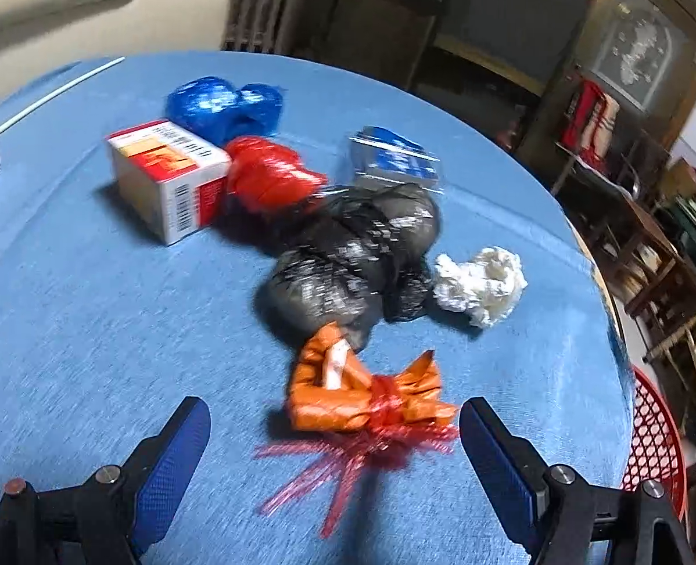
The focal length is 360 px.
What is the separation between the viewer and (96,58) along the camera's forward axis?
442mm

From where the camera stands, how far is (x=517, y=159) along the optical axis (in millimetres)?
2424

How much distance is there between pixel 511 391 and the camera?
190 millimetres

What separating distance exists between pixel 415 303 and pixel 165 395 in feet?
0.45

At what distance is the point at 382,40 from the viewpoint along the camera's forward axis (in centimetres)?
176.0

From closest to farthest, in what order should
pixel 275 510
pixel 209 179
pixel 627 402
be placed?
pixel 275 510 < pixel 209 179 < pixel 627 402

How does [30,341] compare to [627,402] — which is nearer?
[30,341]

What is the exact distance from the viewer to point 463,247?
0.28 metres

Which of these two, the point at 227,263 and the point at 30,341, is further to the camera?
the point at 227,263

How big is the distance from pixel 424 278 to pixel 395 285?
0.071ft

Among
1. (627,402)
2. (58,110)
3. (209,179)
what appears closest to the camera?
(209,179)

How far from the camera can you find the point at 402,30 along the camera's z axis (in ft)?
5.85

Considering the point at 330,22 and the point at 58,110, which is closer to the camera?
the point at 58,110

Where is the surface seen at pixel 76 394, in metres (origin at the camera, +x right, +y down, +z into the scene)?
(-0.119, 0.047, 0.117)

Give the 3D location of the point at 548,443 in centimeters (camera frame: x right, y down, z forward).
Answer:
(11.9, 9.1, 16.9)

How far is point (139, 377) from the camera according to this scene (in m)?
0.14

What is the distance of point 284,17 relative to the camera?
62.10 inches

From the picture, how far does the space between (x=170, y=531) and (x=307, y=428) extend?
0.07 meters

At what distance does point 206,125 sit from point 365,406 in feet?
0.74

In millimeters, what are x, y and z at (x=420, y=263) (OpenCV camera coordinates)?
(41, -11, 200)

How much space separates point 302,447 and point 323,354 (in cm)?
4.1

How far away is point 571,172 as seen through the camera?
1.78m

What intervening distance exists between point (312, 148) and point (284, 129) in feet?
0.16
